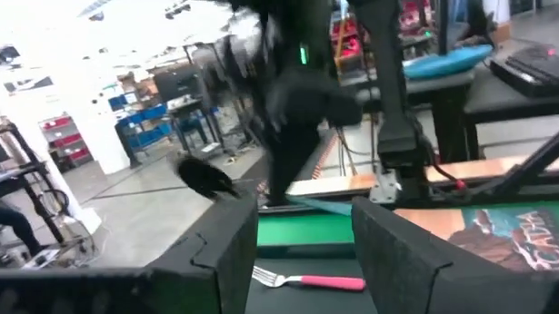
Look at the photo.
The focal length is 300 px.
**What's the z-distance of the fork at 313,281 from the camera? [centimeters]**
About 45.6 centimeters

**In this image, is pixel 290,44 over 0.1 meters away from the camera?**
Yes

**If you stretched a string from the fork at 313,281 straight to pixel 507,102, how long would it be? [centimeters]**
About 67.4 centimeters

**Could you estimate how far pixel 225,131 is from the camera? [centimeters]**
About 484.1 centimeters

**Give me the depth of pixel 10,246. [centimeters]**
About 293.5 centimeters

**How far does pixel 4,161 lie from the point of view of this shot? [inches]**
About 101.7 inches

